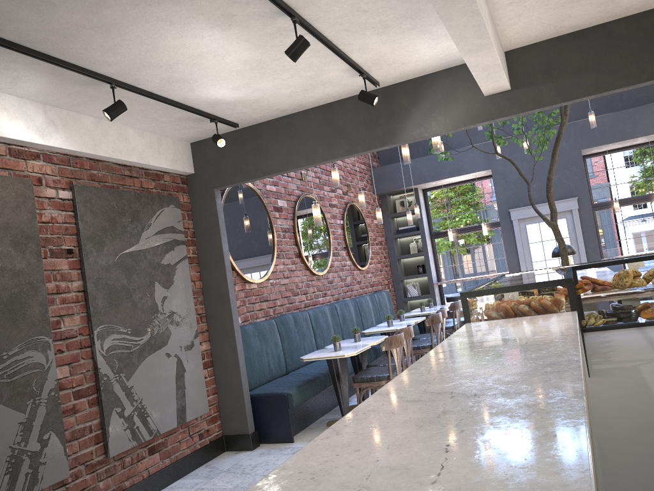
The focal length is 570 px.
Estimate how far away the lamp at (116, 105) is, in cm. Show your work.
Opposite edges: (110, 84), (126, 111)
Actual size ≈ 20.3 cm
Size in the image = √((126 - 110)² + (111 - 84)²) = 31 px
Depth = focal length · actual size / size in the image = 570 · 20.3 / 31 = 373.3 cm
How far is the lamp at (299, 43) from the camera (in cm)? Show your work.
Opposite edges: (296, 19), (288, 56)
Actual size ≈ 21.6 cm
Size in the image = √((296 - 288)² + (56 - 19)²) = 38 px
Depth = focal length · actual size / size in the image = 570 · 21.6 / 38 = 324.0 cm
